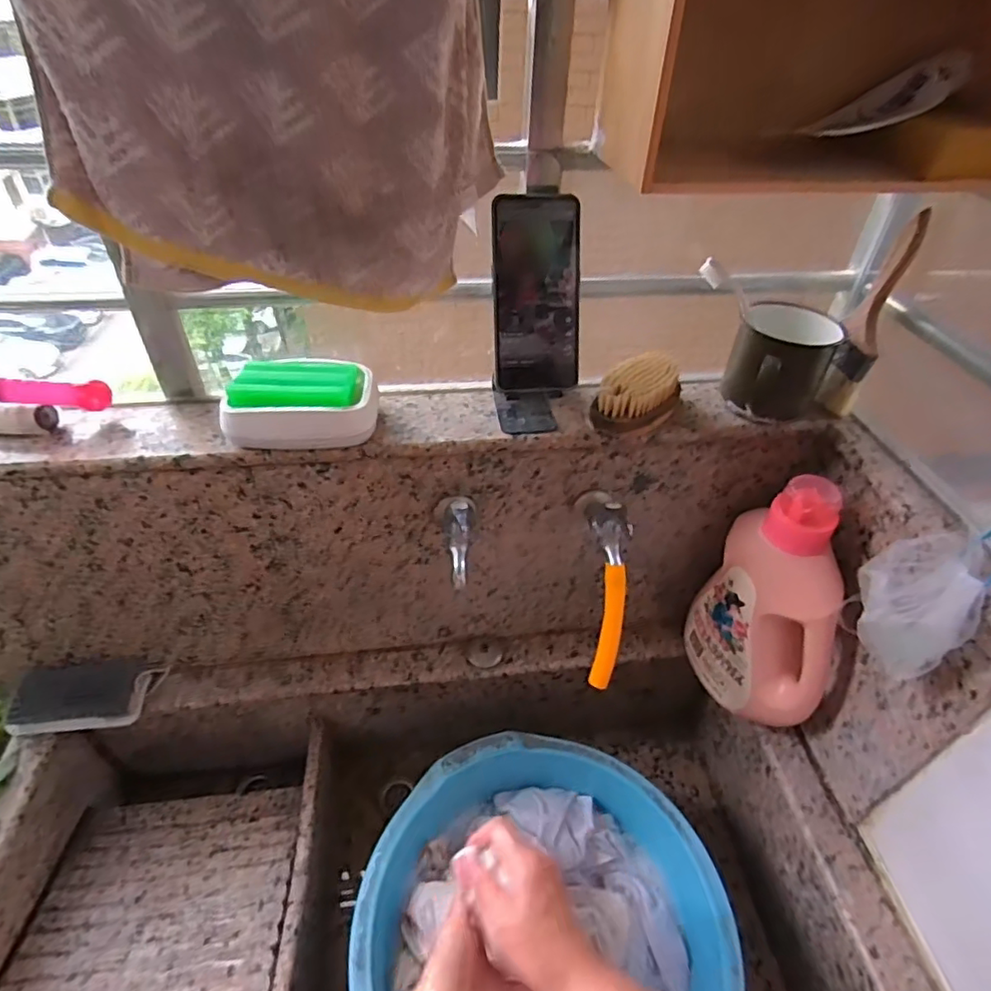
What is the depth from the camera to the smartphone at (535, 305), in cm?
52.3
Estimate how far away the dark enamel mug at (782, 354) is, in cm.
58.6
